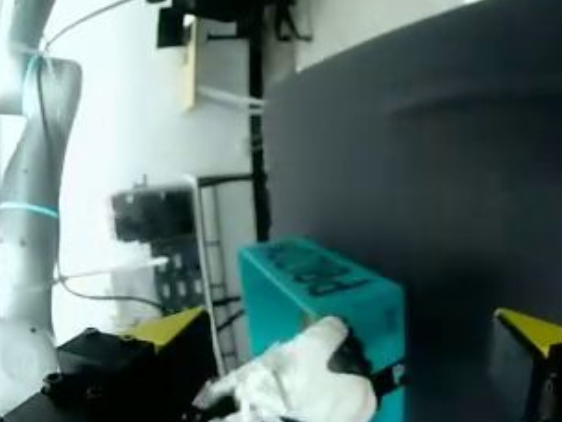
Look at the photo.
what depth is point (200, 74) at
The z-distance from the camera to point (200, 74) is 3.11 metres.
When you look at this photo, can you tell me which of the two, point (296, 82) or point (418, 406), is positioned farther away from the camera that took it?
Between point (418, 406) and point (296, 82), the one that lies farther from the camera is point (296, 82).
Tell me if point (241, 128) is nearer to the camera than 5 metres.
Yes
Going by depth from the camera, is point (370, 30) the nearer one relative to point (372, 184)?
No
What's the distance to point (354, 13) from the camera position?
Seen from the camera, point (354, 13) lies at a depth of 1.90 metres.
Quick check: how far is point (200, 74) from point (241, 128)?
Going straight from point (200, 74) to point (241, 128) covers 0.59 metres.
